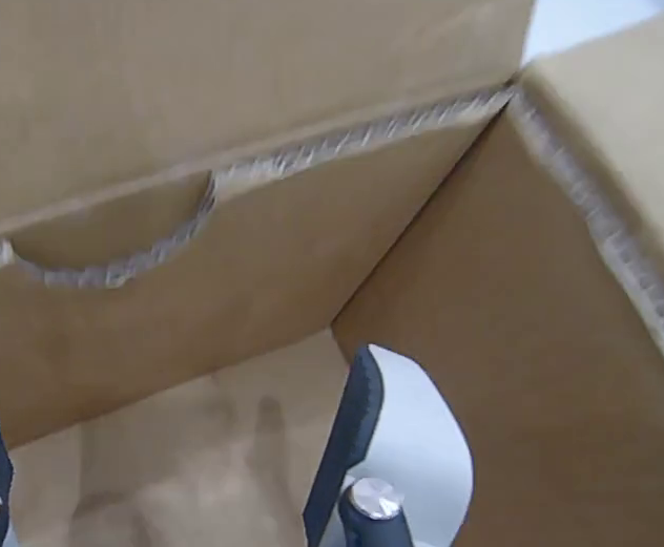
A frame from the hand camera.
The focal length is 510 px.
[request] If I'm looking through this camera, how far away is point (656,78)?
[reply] About 163 mm.
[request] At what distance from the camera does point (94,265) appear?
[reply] About 132 mm.
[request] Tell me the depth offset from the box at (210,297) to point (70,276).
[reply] About -50 mm.
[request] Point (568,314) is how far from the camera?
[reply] About 162 mm.
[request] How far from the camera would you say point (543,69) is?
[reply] About 161 mm.
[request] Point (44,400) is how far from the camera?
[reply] About 181 mm.
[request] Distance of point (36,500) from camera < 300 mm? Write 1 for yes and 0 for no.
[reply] 1
